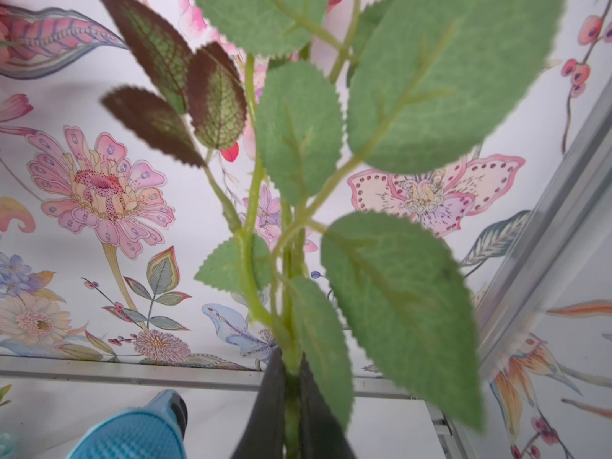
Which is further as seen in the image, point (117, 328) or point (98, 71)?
point (117, 328)

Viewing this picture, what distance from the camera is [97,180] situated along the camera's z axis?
0.844 ft

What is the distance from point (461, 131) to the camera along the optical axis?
63 millimetres

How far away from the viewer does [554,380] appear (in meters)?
0.308

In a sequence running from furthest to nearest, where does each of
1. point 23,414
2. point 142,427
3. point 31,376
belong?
point 31,376, point 23,414, point 142,427

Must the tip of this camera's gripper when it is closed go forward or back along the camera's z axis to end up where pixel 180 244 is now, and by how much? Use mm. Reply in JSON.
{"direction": "forward", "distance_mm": 205}

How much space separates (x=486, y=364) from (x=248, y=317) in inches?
13.40

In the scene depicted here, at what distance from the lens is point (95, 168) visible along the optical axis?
0.251 m

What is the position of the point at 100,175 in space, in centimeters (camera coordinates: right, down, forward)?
(-21.8, -5.4, 25.5)

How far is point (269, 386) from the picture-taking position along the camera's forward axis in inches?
3.07

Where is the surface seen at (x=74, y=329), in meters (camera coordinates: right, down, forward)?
(-0.355, 0.143, 0.374)

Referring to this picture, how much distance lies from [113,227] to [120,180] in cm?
6.2

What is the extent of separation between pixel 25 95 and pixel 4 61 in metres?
0.026

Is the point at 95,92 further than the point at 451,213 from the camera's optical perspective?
No

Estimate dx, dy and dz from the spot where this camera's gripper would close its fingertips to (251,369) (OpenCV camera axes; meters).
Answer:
(-0.087, 0.170, 0.334)

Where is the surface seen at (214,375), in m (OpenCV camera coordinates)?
(-0.150, 0.220, 0.416)

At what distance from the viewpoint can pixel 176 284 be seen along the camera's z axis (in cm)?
33.4

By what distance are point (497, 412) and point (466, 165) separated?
12.88 inches

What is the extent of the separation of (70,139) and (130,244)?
120 millimetres

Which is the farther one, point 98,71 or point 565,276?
point 565,276

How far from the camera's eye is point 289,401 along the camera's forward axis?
7.8 centimetres

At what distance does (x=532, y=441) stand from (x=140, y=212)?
519 mm

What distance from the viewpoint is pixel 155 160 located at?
25.0 centimetres

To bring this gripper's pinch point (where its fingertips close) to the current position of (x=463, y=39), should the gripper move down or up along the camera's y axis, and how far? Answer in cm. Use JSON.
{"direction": "up", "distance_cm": 8.6}

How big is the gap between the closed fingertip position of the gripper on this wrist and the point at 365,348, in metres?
0.037

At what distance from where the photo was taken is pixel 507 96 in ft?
0.187

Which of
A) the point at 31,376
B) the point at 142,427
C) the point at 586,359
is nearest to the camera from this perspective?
the point at 142,427
